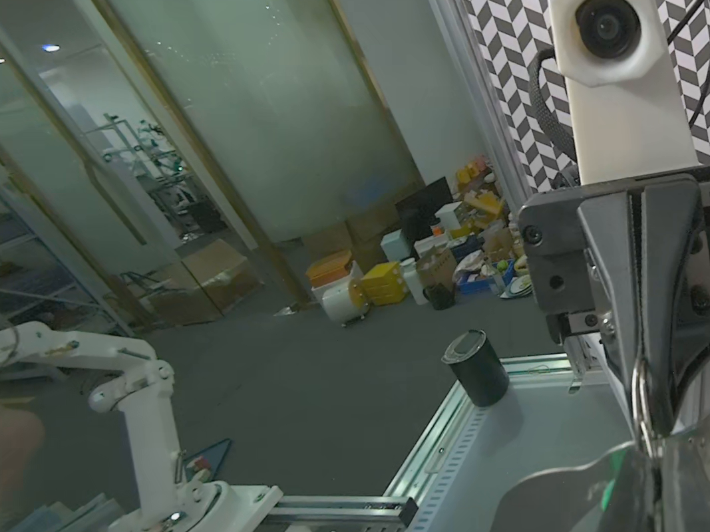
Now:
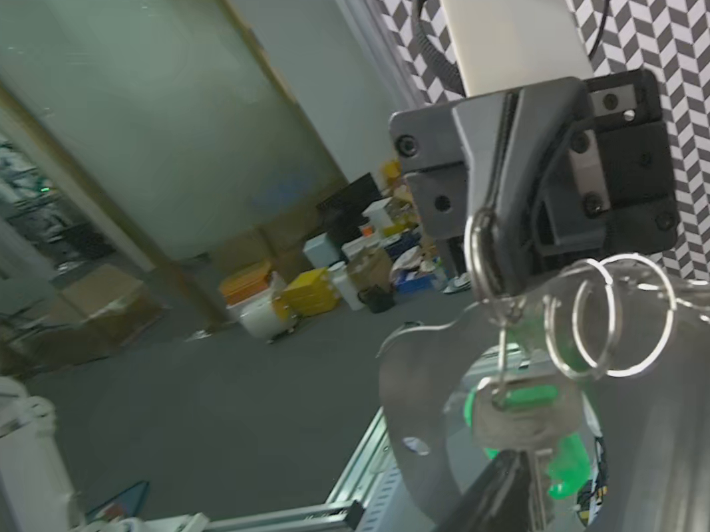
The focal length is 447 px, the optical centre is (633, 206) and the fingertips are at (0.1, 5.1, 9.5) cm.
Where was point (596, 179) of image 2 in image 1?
[705, 274]
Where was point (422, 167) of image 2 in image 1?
[543, 253]
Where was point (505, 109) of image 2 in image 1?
[631, 219]
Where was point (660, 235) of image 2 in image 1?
out of view
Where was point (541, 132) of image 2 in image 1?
[671, 256]
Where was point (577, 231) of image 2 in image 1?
[686, 326]
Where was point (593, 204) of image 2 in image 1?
[701, 299]
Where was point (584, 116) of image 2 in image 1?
[698, 218]
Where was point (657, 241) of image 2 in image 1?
out of view
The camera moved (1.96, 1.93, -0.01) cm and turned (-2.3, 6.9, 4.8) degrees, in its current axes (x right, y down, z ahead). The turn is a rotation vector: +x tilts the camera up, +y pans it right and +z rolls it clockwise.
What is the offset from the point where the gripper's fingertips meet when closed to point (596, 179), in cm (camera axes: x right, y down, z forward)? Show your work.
In image 1: (705, 274)
Lens distortion: small, but non-square pixels can throw off triangulation
Estimated depth ≈ 16.5 cm
Right of the camera = (x - centre x) * depth / focal length = (596 - 633) * 16.5 / 447 = -1.4 cm
Down from the camera = (y - centre y) * depth / focal length = (179 - 206) * 16.5 / 447 = -1.0 cm
From the fingertips = (right, down, depth) - fingertips = (-1.4, -1.0, 16.5) - (0.1, 5.1, 9.5) = (-1.5, -6.1, 7.0) cm
If I closed now, would that point be between the fingertips? no
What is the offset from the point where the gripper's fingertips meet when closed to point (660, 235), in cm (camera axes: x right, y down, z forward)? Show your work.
In image 1: out of view, so can't triangulate
Estimated depth ≈ 17.5 cm
Right of the camera = (x - centre x) * depth / focal length = (660 - 633) * 17.5 / 447 = 1.1 cm
Down from the camera = (y - centre y) * depth / focal length = (235 - 206) * 17.5 / 447 = 1.1 cm
From the fingertips = (right, down, depth) - fingertips = (1.1, 1.1, 17.5) - (0.1, 5.1, 9.5) = (1.0, -4.0, 8.0) cm
If I closed now, would that point be between the fingertips? no
